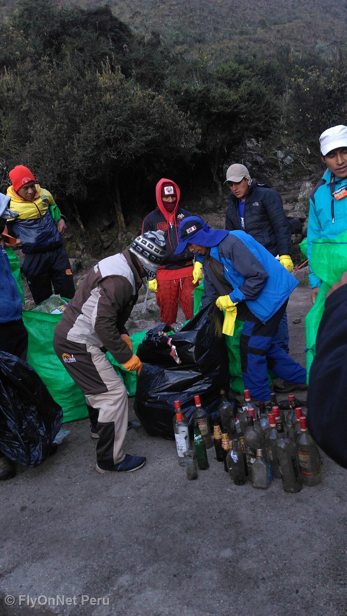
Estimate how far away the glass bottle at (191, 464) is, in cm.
291.0
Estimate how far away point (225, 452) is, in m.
2.848
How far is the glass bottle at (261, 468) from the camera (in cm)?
266.2
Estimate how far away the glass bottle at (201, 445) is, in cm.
299.4
